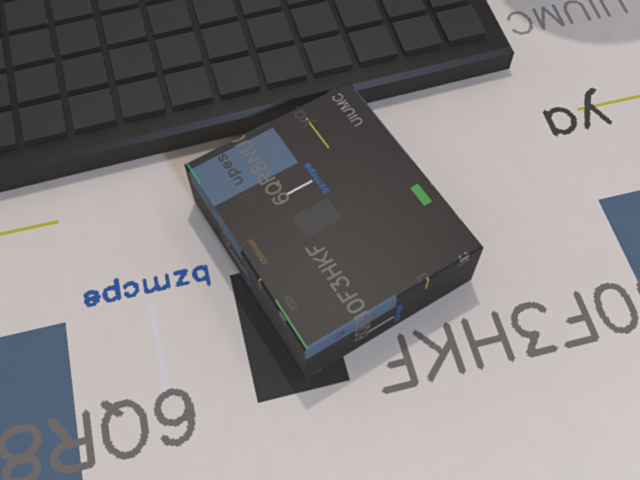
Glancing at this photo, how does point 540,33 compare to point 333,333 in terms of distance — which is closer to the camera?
point 333,333

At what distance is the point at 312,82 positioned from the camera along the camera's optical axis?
313mm

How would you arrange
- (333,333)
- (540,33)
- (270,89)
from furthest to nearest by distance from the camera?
(540,33)
(270,89)
(333,333)

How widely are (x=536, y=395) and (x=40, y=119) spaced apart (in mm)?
209

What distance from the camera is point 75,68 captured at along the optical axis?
31.3 cm

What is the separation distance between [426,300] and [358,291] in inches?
1.26

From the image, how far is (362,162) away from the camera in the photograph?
0.916 ft

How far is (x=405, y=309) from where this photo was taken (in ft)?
0.886

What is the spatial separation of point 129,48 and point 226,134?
0.053m

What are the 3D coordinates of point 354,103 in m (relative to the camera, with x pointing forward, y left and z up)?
(0.291, -0.013, 0.051)

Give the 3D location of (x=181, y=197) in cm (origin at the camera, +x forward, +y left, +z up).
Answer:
(30.5, 5.4, 1.6)

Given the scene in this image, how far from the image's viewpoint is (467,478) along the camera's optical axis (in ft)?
0.836

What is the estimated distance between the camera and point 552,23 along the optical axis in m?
0.345

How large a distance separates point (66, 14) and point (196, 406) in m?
0.173

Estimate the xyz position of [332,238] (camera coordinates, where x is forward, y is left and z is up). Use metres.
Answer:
(0.265, -0.004, 0.001)

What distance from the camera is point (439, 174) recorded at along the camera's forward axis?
30.9 cm

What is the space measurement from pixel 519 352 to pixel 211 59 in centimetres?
16.4

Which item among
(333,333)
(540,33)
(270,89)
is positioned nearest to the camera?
(333,333)

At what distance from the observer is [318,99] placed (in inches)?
11.51

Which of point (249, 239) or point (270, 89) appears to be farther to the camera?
point (270, 89)

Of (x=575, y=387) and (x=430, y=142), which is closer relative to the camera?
(x=575, y=387)

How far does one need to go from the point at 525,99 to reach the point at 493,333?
0.347 feet

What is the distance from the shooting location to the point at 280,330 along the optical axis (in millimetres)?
270
